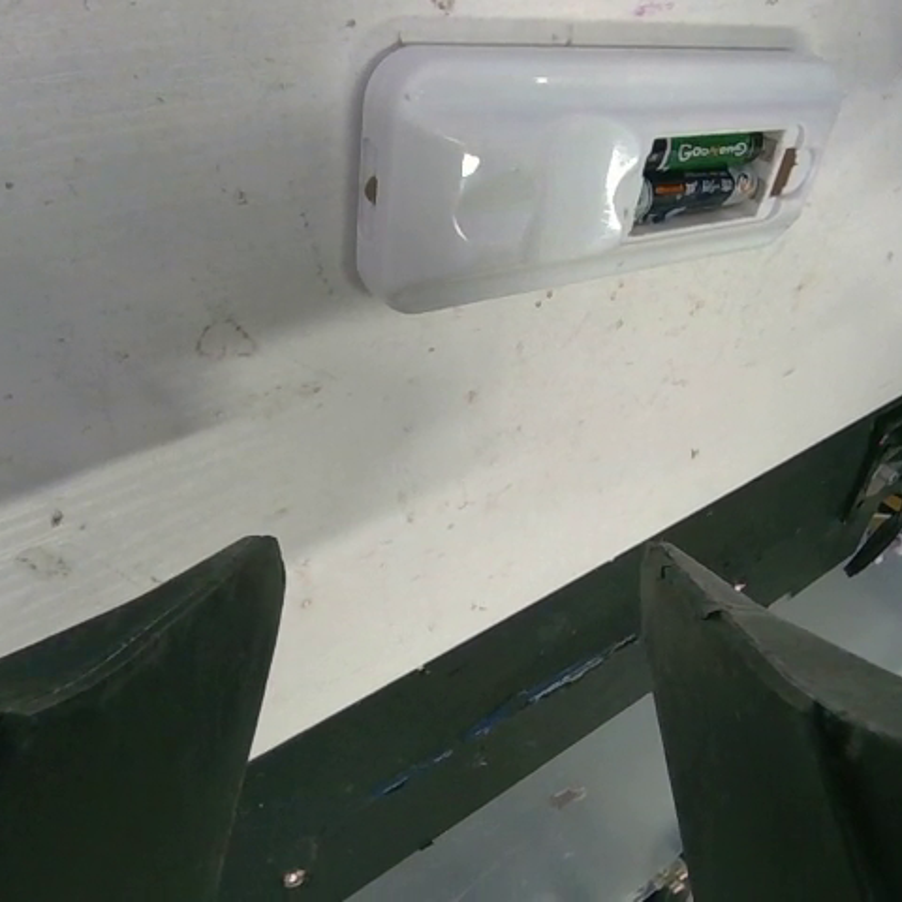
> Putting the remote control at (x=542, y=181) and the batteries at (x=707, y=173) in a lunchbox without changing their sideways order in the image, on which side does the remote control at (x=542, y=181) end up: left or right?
left
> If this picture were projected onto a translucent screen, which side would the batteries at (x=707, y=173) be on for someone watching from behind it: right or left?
left
